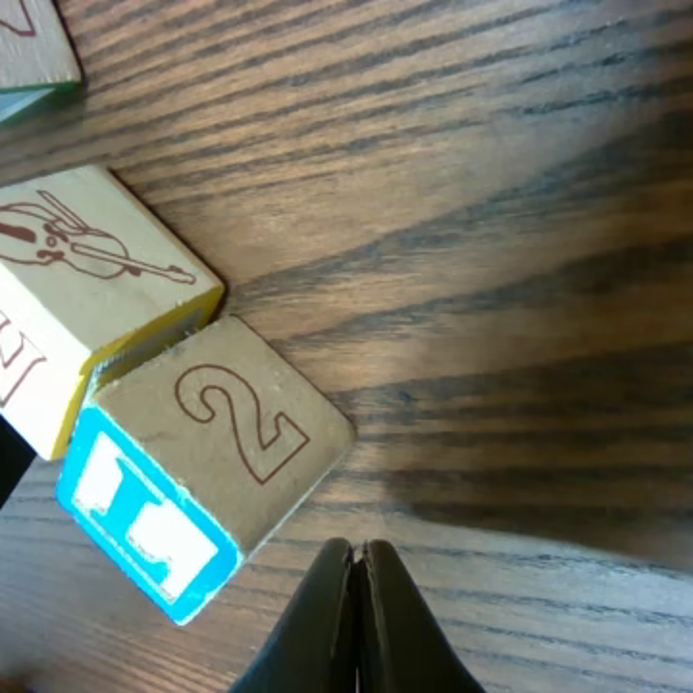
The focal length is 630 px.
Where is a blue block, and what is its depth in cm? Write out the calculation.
Pixel: (156, 532)
Edges: (71, 447), (216, 591)
Size in pixels = sqrt((216 - 71)^2 + (591 - 447)^2) = 204 px
Real size ≈ 2.9 cm
Distance from the camera = focal length * real size / size in pixels = 630 * 2.9 / 204 = 9.0 cm
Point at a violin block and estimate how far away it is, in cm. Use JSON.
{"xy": [66, 287], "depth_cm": 8.7}
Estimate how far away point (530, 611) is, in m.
0.102
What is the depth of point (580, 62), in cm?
6.6
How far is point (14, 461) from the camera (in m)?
0.144
